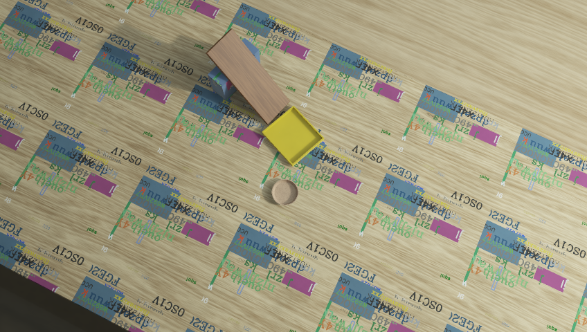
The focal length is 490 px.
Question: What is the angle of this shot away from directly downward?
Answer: 14 deg

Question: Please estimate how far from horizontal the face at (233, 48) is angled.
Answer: 39 deg

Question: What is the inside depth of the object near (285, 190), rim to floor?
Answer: 8 millimetres

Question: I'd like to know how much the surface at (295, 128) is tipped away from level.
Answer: 0 deg

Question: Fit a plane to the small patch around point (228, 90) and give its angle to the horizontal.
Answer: 90 deg

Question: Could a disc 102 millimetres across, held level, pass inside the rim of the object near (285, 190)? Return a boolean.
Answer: False

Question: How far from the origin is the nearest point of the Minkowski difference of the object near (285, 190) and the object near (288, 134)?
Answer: 29 millimetres

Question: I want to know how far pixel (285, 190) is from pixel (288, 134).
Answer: 113 millimetres

